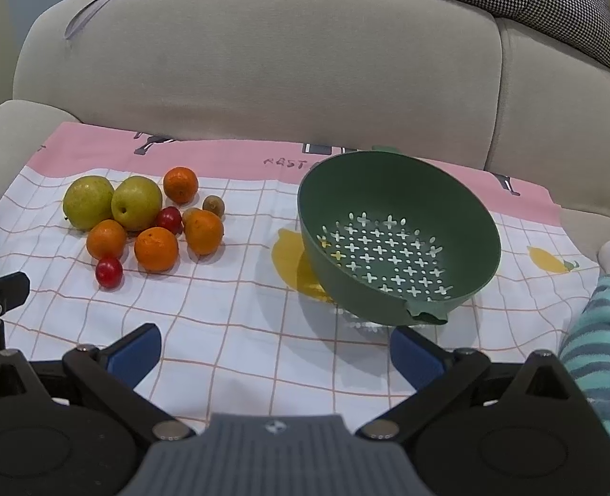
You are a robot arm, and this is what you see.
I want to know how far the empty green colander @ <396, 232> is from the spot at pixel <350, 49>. About 294 mm, straight-line.
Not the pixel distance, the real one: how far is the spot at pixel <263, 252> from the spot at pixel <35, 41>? It comes to 681 mm.
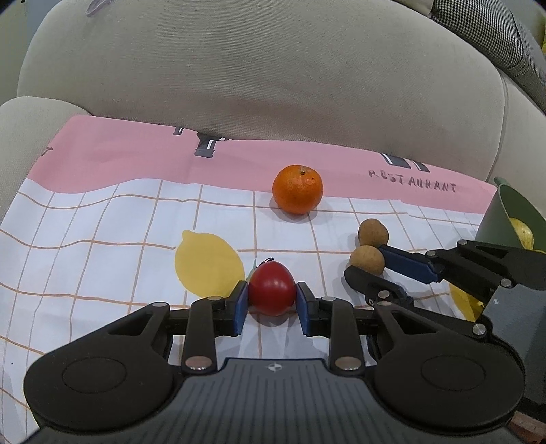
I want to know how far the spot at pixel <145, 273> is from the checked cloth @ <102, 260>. About 40 mm, straight-line.
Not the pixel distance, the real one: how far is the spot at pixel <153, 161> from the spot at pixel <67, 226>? It comes to 112 mm.
